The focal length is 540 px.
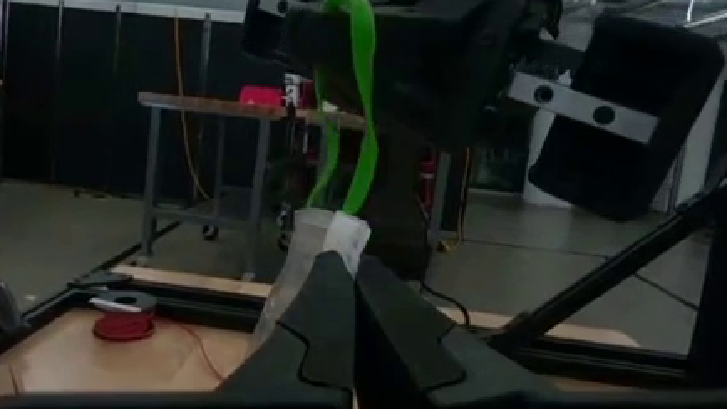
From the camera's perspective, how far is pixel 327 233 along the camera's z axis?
0.11 metres

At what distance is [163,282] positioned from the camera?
0.70 metres

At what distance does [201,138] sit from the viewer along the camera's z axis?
11.955 feet

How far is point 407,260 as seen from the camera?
1.944 ft

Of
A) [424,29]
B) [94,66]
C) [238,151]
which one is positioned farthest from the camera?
[94,66]

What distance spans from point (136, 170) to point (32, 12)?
1698mm

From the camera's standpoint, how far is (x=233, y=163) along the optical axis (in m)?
3.64

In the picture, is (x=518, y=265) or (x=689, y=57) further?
(x=518, y=265)

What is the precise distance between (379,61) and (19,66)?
5.47 meters

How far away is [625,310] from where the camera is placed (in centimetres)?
343.6

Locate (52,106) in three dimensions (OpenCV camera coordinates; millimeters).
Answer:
(-2791, -879, 4553)

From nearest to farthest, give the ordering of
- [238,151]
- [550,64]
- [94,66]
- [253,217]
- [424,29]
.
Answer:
[424,29] < [550,64] < [253,217] < [238,151] < [94,66]

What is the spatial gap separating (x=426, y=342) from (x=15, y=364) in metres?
0.53

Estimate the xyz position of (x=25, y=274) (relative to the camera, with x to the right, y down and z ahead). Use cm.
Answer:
(-178.6, 37.1, 269.2)

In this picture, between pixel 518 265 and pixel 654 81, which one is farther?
pixel 518 265

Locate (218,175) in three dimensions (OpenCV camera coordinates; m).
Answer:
(-0.990, -0.200, 3.608)

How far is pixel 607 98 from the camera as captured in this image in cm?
19.1

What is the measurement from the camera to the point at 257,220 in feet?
9.24

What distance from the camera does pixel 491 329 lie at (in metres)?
0.65

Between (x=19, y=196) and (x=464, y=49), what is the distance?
5158 millimetres

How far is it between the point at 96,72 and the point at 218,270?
263.7cm

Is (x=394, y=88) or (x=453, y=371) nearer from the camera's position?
(x=453, y=371)

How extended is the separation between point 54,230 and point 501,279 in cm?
296.6
